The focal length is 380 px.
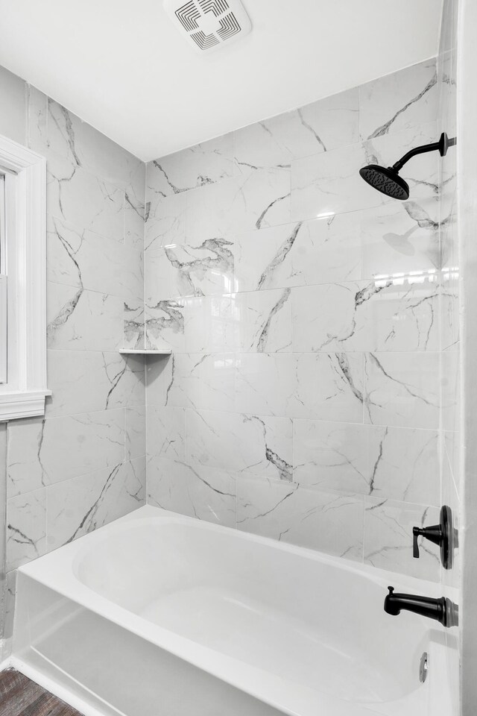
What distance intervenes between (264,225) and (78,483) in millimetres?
1561

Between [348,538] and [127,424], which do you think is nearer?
[348,538]

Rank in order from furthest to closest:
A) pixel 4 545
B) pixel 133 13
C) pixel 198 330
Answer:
pixel 198 330, pixel 4 545, pixel 133 13

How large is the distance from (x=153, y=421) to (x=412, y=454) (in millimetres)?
1416

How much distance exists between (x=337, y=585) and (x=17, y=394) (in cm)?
157

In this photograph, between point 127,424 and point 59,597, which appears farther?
point 127,424

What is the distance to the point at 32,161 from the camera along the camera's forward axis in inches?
64.7

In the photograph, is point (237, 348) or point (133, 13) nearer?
point (133, 13)

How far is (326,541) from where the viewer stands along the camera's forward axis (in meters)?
1.71

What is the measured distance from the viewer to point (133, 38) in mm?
1403

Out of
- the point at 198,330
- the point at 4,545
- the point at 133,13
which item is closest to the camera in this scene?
the point at 133,13

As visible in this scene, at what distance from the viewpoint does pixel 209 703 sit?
1.06 meters

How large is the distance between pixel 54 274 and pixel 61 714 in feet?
5.62

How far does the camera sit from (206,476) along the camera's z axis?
205 centimetres

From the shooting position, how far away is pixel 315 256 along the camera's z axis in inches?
67.9

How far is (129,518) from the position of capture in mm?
2102

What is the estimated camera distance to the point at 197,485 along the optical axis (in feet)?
6.84

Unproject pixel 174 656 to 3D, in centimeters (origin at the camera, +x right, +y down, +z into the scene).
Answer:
(-19, 88, 112)

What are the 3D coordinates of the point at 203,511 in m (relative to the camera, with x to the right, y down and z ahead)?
(-0.19, 0.83, 2.06)

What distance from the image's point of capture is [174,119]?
1.89m

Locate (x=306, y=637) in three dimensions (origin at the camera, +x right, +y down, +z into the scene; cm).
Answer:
(29, 120, 163)

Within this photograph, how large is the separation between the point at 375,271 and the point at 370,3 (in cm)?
89

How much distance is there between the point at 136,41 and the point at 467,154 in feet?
4.75
